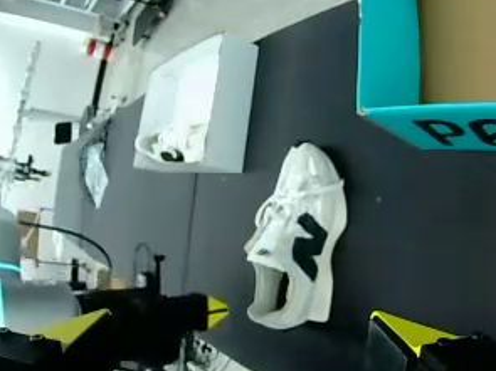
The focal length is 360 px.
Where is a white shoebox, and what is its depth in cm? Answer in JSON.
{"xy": [200, 74], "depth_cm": 89.9}
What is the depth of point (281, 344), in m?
0.593
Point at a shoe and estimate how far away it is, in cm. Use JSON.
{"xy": [301, 217], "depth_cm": 50.6}
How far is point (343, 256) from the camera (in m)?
0.520
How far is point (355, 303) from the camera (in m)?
0.489
